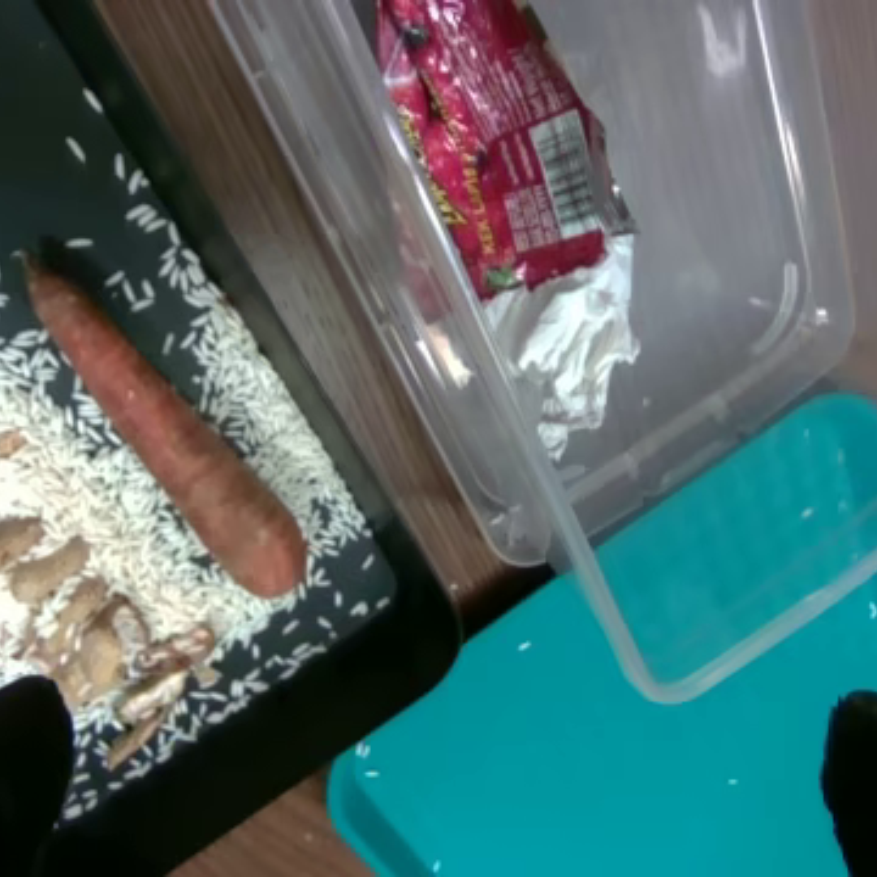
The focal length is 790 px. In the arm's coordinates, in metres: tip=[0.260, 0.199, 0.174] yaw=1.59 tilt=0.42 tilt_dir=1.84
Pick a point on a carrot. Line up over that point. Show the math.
Carrot: pixel (239, 520)
Where the gripper would land: (223, 360)
Gap right in the image ≈ -0.002 m
Gap up in the image ≈ -0.044 m
Image right, in the arm's axes = (cos(yaw), sin(yaw)) = (cos(1.59), sin(1.59)) = (-0.019, 1.000)
Image up, in the arm's axes = (-sin(yaw), cos(yaw)) = (-1.000, -0.019)
Move = gap right * image right + gap up * image up = -0.002 * (-0.019, 1.000) + (-0.044) * (-1.000, -0.019) = (0.044, -0.001) m
Target = tip + move = (0.260, 0.199) + (0.044, -0.001) = (0.304, 0.198) m
Distance to move = sqrt(0.044^2 + (-0.001)^2) = 0.044 m
Lined up already (within 0.02 m)? 0.044 >= 0.02, so no
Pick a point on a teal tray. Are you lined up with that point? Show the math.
Teal tray: pixel (537, 775)
Where the gripper would land: (223, 360)
Gap right in the image ≈ 0.128 m
Gap up in the image ≈ -0.214 m
Image right, in the arm's axes = (cos(yaw), sin(yaw)) = (cos(1.59), sin(1.59)) = (-0.019, 1.000)
Image up, in the arm's axes = (-sin(yaw), cos(yaw)) = (-1.000, -0.019)
Move = gap right * image right + gap up * image up = 0.128 * (-0.019, 1.000) + (-0.214) * (-1.000, -0.019) = (0.212, 0.132) m
Target = tip + move = (0.260, 0.199) + (0.212, 0.132) = (0.472, 0.331) m
Distance to move = sqrt(0.212^2 + 0.132^2) = 0.250 m
Lined up (within 0.02 m)? 0.250 >= 0.02, so no
